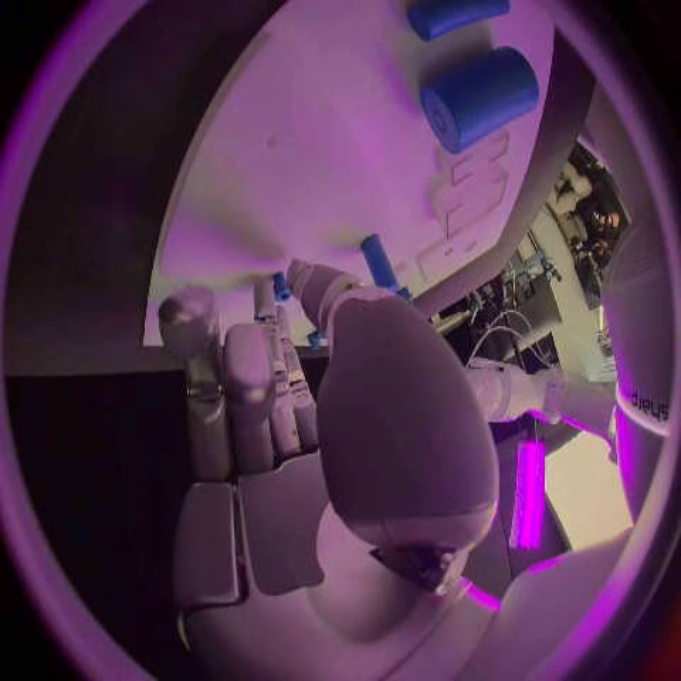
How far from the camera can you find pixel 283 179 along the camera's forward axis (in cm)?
8.4

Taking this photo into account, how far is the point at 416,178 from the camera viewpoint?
109 mm

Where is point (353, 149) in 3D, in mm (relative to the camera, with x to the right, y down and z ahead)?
(10, -82, 83)

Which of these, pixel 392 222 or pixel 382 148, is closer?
pixel 382 148

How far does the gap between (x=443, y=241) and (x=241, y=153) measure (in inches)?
8.46

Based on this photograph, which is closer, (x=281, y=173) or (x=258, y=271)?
(x=281, y=173)

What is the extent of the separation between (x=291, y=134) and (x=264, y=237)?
5.5 centimetres

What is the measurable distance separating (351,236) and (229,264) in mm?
92

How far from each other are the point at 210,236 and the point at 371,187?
0.102m

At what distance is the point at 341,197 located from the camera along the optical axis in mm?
108

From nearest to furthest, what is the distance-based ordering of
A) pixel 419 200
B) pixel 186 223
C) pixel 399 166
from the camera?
pixel 186 223 → pixel 399 166 → pixel 419 200

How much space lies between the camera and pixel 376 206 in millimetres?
123

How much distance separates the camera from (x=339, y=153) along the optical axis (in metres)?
0.083

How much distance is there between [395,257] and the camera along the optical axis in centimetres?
19.1

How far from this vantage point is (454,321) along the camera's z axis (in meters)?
1.441

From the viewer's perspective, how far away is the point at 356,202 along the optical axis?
11.4 cm

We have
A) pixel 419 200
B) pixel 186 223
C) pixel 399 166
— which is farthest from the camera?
pixel 419 200

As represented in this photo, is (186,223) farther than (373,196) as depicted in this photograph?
No

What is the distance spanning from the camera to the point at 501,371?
0.319 meters

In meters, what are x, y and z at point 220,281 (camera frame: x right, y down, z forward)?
(-0.084, -0.035, 0.123)

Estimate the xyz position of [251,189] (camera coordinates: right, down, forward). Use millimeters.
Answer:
(-43, -62, 81)

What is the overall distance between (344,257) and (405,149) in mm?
86

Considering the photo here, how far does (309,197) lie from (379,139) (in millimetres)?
48
